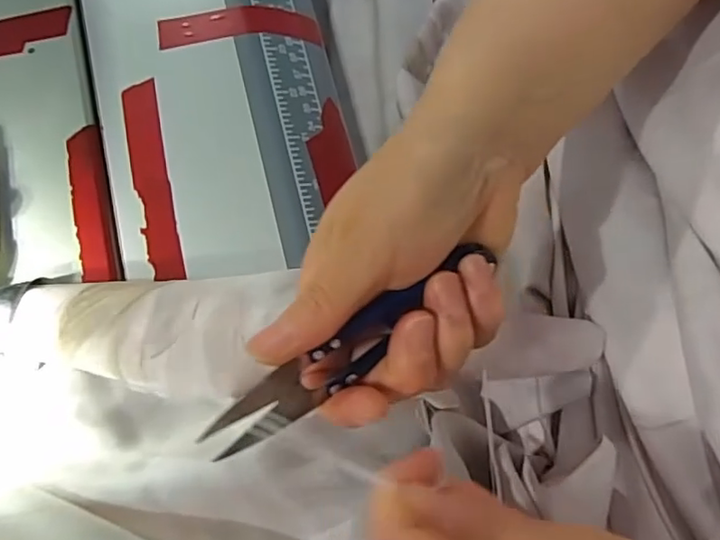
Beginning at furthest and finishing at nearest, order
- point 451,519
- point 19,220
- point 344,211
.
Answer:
point 19,220, point 344,211, point 451,519

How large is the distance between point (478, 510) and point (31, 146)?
0.259 metres

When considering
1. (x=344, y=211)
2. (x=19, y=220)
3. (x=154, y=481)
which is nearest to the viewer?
(x=344, y=211)

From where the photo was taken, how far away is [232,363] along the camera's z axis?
219 millimetres

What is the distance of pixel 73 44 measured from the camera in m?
0.293

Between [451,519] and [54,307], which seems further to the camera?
[54,307]

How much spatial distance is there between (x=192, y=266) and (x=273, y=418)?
3.91 inches

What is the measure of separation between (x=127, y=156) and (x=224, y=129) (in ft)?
0.162

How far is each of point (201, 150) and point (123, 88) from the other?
52 millimetres

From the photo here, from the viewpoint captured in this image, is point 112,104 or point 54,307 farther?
point 112,104

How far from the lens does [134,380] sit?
22.0cm

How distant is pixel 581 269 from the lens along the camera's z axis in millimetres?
309

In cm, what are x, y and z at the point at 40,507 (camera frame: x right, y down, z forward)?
(-12.5, 9.3, 22.3)

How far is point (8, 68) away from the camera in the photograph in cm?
29.0

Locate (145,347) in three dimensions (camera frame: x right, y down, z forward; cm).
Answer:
(-8.4, 3.0, 22.5)

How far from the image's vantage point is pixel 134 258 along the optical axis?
0.882ft

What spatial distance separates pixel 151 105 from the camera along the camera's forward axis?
0.291m

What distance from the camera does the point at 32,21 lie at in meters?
0.294

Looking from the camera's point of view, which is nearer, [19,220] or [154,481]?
[154,481]

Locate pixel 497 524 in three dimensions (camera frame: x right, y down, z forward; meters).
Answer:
(0.040, 0.074, 0.176)

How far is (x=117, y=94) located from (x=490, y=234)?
0.198 metres

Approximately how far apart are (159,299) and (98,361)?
0.112 ft

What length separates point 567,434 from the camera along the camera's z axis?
12.22 inches
